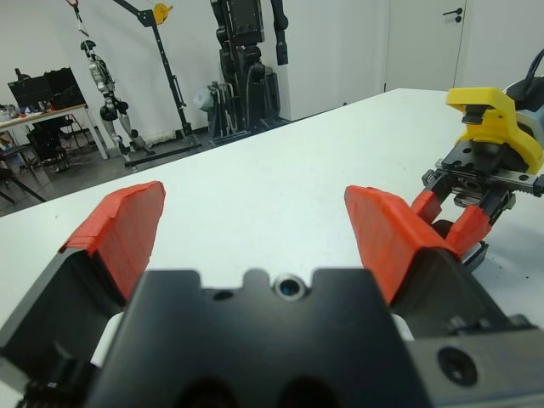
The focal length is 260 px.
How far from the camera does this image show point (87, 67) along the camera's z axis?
280.2 cm

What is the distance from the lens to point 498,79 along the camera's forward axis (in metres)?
1.883

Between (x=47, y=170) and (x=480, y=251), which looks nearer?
(x=480, y=251)

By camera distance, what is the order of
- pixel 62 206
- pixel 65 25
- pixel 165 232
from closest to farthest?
pixel 165 232, pixel 62 206, pixel 65 25

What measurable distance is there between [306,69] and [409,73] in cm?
112.0

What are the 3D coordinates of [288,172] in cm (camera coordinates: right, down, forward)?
(6.2, -7.8, 48.2)

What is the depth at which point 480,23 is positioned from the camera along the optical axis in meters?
1.865

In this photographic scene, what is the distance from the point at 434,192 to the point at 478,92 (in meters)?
0.087

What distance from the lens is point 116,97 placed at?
3.037m

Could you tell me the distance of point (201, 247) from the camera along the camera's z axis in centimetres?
32.6

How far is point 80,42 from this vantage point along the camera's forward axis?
2.667 meters

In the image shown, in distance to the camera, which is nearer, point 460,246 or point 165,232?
point 460,246

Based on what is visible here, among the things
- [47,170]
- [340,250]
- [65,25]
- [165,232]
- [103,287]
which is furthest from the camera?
[47,170]

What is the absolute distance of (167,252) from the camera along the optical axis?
32.8 centimetres

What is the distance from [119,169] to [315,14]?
282.3cm

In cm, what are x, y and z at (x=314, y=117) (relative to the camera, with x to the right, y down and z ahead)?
(18.4, -29.8, 79.4)

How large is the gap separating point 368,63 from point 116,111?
119.97 inches

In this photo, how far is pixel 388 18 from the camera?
9.043ft

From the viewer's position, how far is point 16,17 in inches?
106.56

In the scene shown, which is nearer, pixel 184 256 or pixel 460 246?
pixel 460 246

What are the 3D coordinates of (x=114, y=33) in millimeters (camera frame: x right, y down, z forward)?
(-1536, -1950, 2730)

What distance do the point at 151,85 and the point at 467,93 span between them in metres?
3.543

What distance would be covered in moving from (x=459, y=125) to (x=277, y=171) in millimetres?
438
